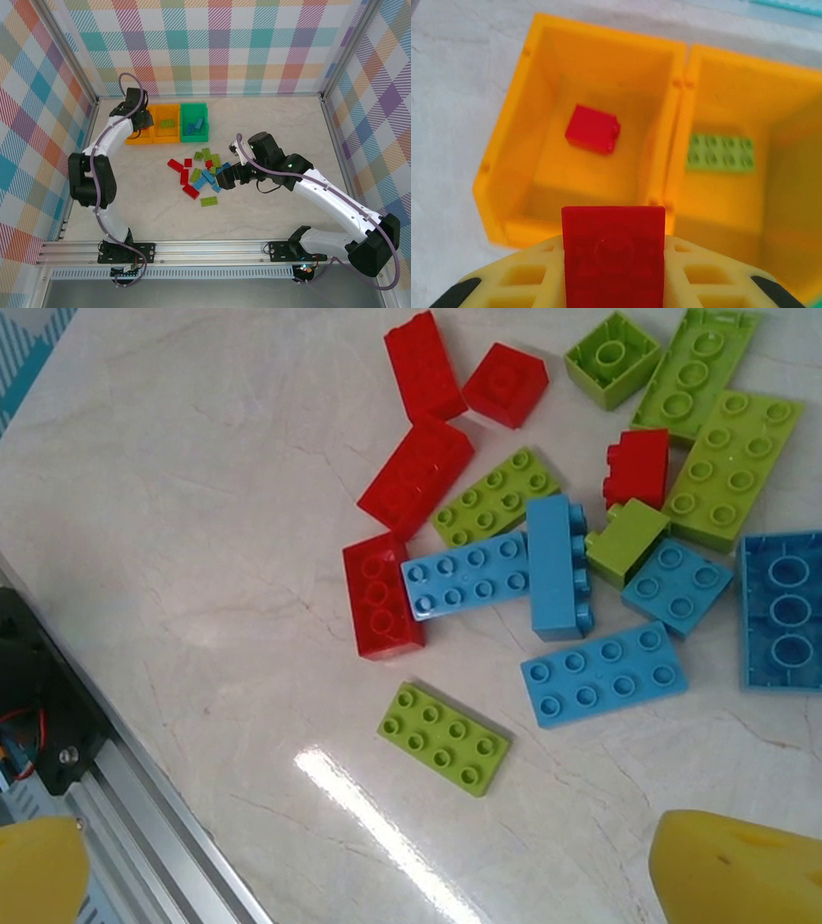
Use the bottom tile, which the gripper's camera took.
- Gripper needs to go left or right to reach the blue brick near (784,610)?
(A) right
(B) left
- A
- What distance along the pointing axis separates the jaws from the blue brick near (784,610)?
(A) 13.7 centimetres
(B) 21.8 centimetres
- A
